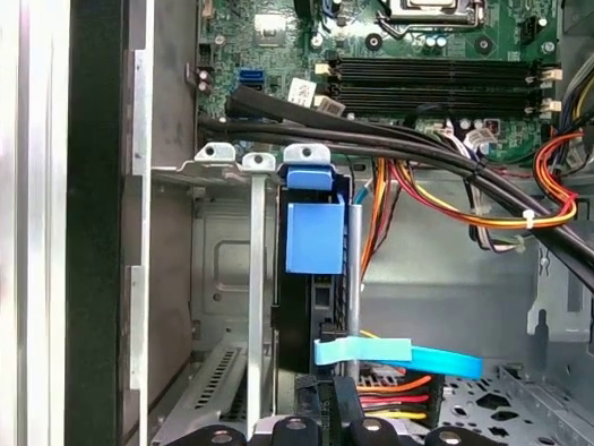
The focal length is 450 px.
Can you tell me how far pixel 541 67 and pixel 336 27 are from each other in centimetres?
13.7

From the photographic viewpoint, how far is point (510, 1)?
0.300 m

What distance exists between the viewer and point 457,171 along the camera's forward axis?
0.806ft

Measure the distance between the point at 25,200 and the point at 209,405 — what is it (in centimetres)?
22.1

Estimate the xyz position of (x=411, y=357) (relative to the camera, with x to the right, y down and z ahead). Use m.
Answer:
(0.040, 0.047, 0.158)

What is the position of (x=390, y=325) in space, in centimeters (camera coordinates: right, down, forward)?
(6.8, 7.4, 32.4)

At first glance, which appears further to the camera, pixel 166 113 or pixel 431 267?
pixel 431 267

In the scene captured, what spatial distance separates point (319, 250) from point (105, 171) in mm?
80

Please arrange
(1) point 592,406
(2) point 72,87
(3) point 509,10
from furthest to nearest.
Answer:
(3) point 509,10
(1) point 592,406
(2) point 72,87

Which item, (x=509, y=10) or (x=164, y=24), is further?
(x=509, y=10)

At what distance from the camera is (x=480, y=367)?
0.560 feet

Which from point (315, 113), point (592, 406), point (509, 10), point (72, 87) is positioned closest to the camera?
point (72, 87)

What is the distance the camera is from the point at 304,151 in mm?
168

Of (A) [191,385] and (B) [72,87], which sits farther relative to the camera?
(A) [191,385]

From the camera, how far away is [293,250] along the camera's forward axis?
167 mm

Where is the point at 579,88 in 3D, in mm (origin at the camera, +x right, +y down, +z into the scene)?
(187, -89, 291)

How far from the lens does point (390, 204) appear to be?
12.72 inches

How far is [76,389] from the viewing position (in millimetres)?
153

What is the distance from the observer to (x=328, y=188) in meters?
0.164

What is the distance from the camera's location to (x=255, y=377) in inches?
6.83

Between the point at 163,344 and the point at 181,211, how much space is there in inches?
3.43

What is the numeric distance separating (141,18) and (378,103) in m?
0.180

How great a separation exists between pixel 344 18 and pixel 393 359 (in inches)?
9.26
